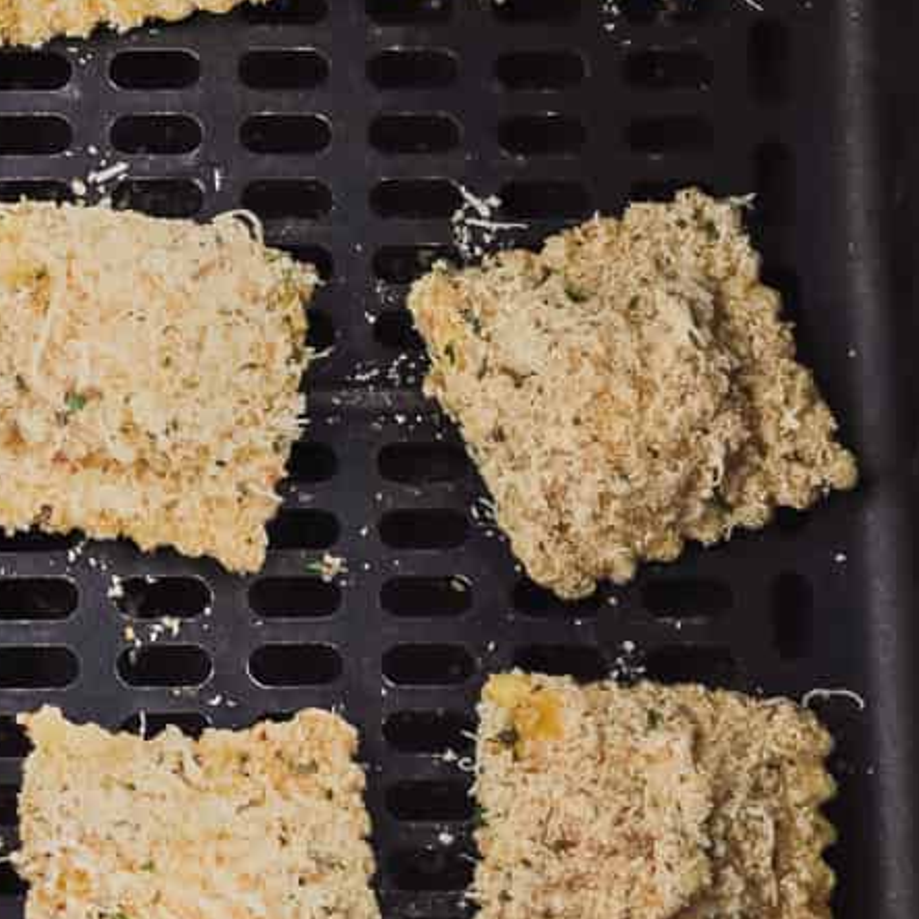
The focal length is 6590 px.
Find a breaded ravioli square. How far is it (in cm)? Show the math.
Location: (625, 388)
Edge pixels: (409, 310), (857, 476)
Size in the image = √((857 − 409)² + (476 − 310)²) = 478 px
True size ≈ 5.3 cm
Depth = focal length × true size ÷ size in the image = 6590 × 5.3 ÷ 478 = 73.1 cm
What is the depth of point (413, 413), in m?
0.745
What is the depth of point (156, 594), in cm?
73.9
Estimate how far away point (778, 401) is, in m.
0.735
